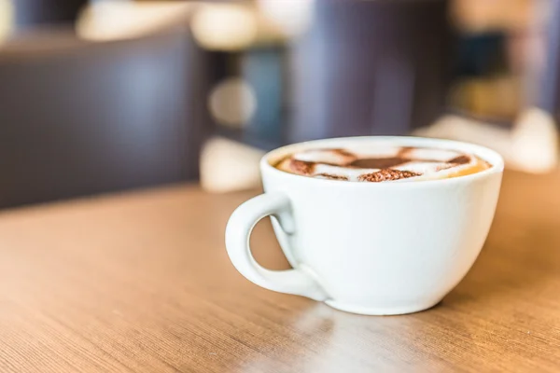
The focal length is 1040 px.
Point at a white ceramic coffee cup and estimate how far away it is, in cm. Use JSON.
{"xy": [370, 232], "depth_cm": 40.0}
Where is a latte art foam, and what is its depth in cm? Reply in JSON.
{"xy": [381, 163], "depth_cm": 43.1}
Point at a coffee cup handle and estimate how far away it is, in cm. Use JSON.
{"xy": [246, 258], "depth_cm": 40.7}
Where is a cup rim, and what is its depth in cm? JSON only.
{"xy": [397, 140], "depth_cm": 47.8}
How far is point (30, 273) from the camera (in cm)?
49.1
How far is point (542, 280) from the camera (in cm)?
46.1
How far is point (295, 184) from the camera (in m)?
0.41
